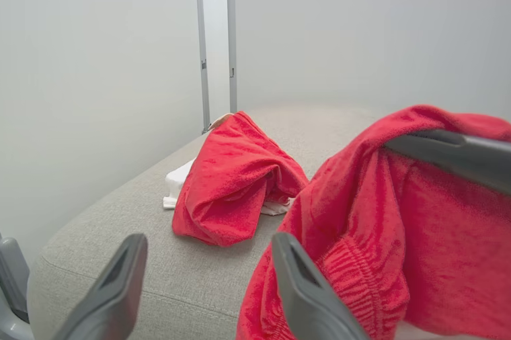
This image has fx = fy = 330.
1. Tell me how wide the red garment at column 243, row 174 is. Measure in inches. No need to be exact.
4 in
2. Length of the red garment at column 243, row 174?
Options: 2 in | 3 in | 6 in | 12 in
6 in
